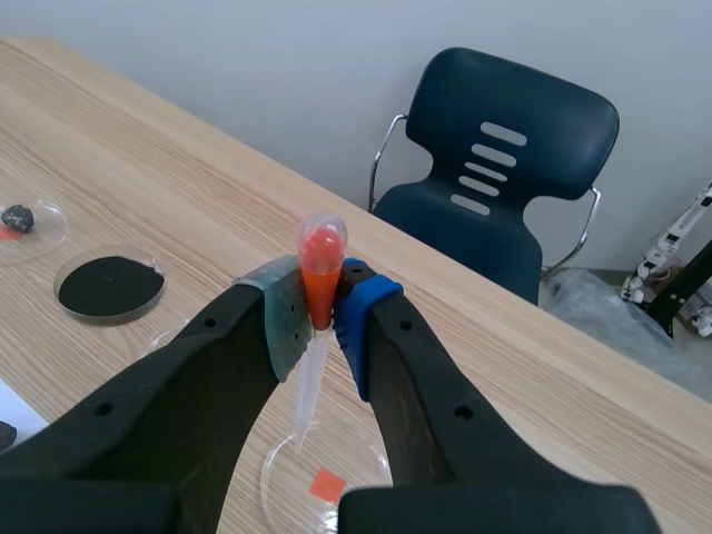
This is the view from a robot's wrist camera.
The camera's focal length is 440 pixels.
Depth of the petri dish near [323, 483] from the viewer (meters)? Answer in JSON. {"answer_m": 0.31}
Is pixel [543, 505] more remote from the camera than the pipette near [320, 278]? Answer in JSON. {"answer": false}
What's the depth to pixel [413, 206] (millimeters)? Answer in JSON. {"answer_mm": 1082}
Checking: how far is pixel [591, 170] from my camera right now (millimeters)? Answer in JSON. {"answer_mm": 902}
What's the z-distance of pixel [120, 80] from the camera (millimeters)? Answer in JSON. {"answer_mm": 659}
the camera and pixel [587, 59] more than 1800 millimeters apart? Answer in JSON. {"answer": false}
